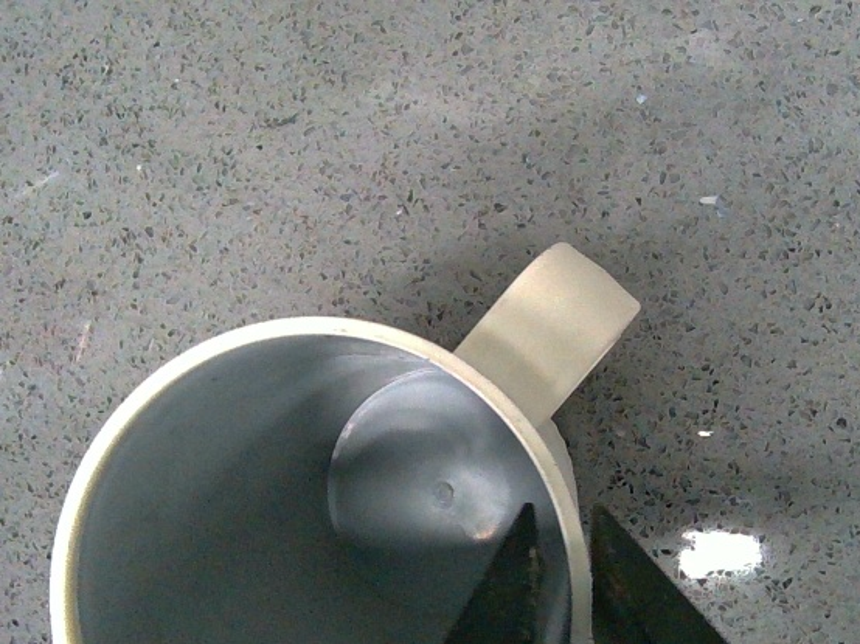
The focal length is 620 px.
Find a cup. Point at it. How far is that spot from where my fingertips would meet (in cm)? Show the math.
Where the fingertips would meet: at (546, 518), depth ≈ 10.0 cm
Cup: at (233, 590), depth ≈ 12.3 cm
Forward = object depth - fingertip depth = 12.3 - 10.0 = 2.3 cm
Right of the fingertips ≈ -6.1 cm
Down from the fingertips ≈ 2.0 cm
Distance = √(forward² + right² + down²) = √(2.3² + (-6.1)² + 2.0²) = 6.8 cm
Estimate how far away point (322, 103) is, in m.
0.193
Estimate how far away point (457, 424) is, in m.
0.166
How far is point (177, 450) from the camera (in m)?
0.104
